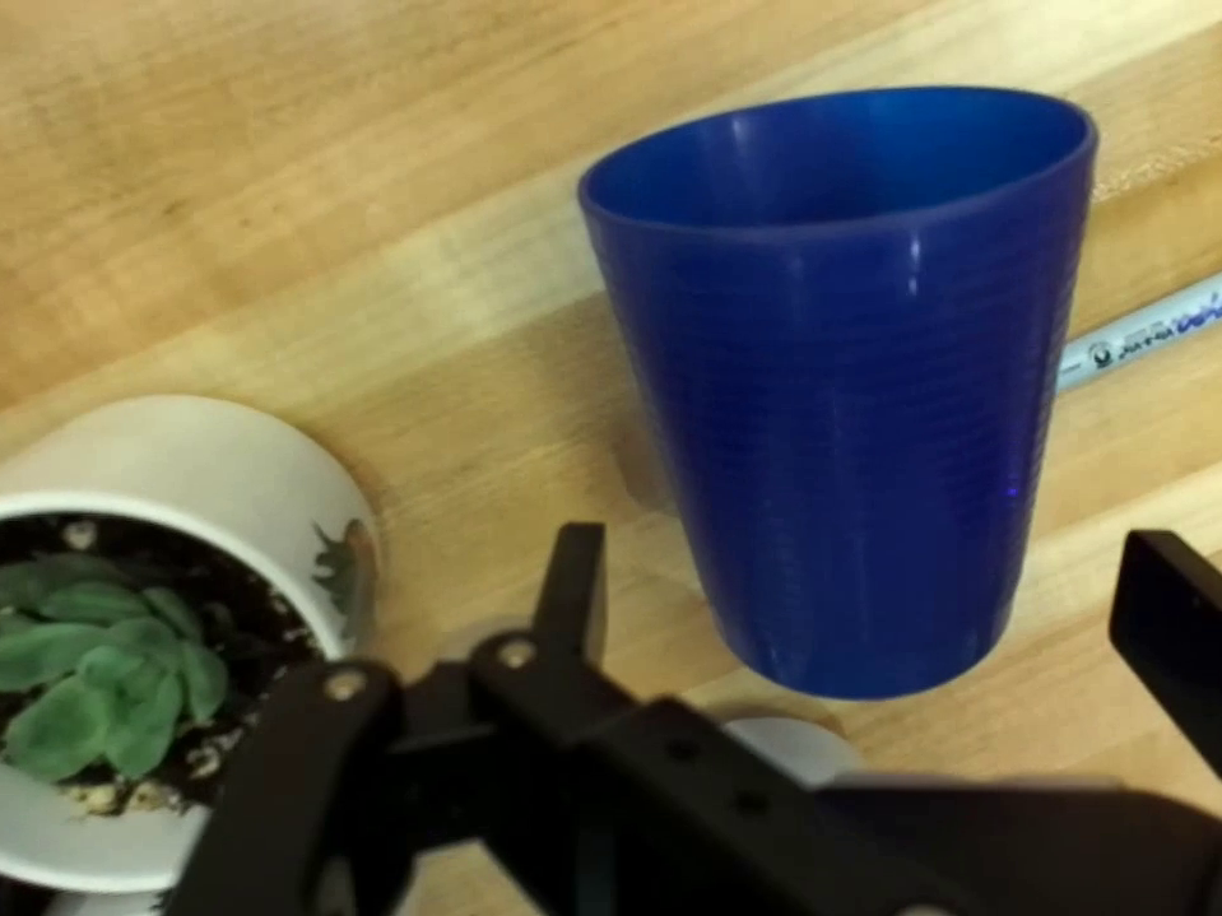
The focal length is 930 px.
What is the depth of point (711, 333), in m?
0.13
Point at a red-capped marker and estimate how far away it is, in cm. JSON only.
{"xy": [1200, 306], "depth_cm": 21.1}
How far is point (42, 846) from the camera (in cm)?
17.1
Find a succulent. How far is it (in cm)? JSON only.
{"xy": [107, 664], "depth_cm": 16.3}
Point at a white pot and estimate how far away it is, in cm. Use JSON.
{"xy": [221, 447], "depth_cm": 17.6}
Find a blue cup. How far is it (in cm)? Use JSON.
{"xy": [858, 422], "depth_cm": 13.6}
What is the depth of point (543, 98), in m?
0.18
